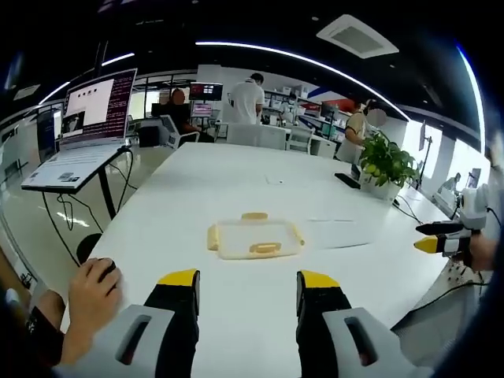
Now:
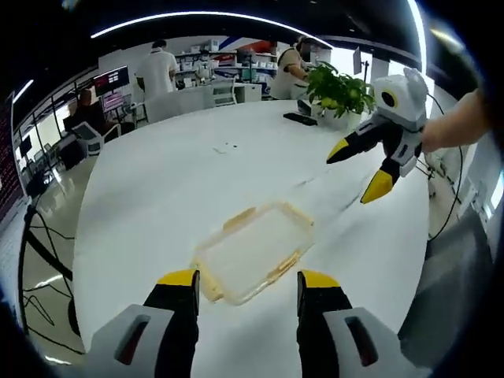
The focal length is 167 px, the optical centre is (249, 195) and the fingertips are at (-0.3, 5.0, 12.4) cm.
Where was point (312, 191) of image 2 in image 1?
[318, 227]
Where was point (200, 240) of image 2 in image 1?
[222, 219]
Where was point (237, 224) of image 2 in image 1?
[251, 220]
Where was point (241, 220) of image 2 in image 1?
[255, 219]
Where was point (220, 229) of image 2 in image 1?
[238, 218]
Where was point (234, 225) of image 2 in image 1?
[248, 219]
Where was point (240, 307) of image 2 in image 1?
[225, 261]
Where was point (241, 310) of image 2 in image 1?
[223, 262]
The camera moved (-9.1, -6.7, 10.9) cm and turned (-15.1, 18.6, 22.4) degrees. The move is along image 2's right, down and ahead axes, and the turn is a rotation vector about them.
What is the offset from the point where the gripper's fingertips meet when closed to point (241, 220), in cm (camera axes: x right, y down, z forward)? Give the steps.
Same point in image 1: (255, 219)
Lens distortion: small
Corrected for the turn = (255, 219) rotated by (15.1, -18.6, -22.4) degrees = (201, 182)
Disparity in x = 201 - 241 = -40 px
Pixels from centre = 201 - 249 = -48 px
Depth = (focal length · move right - pixels from centre · move ahead) / disparity = (167 · (-9.1) - (-48) · 10.9) / (-40) = (-1519.7 - (-523.2)) / (-40) = -996.5 / (-40) = 24.9 cm
Right of the camera ≈ -1.2 cm
Down from the camera ≈ 3.9 cm
From the fingertips = (right, down, depth) - fingertips = (-1.2, 3.9, 24.9) - (-0.3, 5.0, 12.4) = (-0.9, -1.1, 12.5) cm
Between the fingers? no
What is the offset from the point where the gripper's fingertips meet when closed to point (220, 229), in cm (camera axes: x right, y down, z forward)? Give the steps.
Same point in image 1: (238, 218)
Lens distortion: small
Corrected for the turn = (238, 218) rotated by (15.1, -18.6, -22.4) degrees = (183, 188)
Disparity in y = 188 - 229 = -41 px
Pixels from centre = 188 - 195 = -7 px
Depth = (focal length · move down - pixels from centre · move ahead) / disparity = (167 · (-6.7) - (-7) · 10.9) / (-41) = (-1118.9 - (-76.3)) / (-41) = -1042.6 / (-41) = 25.4 cm
Right of the camera ≈ -4.6 cm
Down from the camera ≈ 5.4 cm
From the fingertips = (right, down, depth) - fingertips = (-4.6, 5.4, 25.4) - (-0.3, 5.0, 12.4) = (-4.3, 0.4, 13.0) cm
Between the fingers? no
